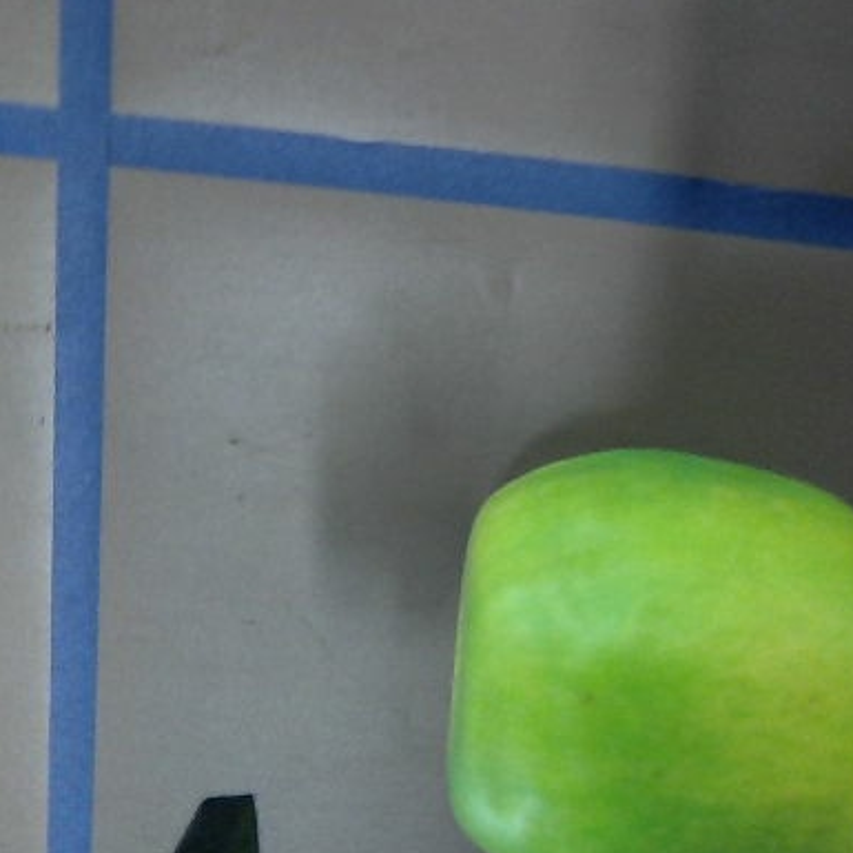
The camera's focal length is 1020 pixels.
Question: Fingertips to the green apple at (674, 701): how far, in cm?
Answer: I'd put it at 2.8 cm.

